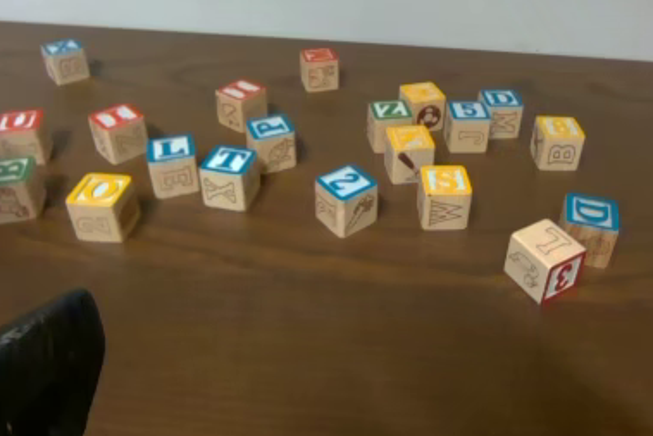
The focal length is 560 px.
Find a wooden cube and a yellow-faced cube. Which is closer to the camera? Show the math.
Wooden cube: at (543, 266), depth ≈ 30.0 cm
Yellow-faced cube: at (559, 131), depth ≈ 40.8 cm
Depths: 30.0 < 40.8
Answer: wooden cube
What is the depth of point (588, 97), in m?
0.53
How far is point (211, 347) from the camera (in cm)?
28.2
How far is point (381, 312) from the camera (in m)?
0.30
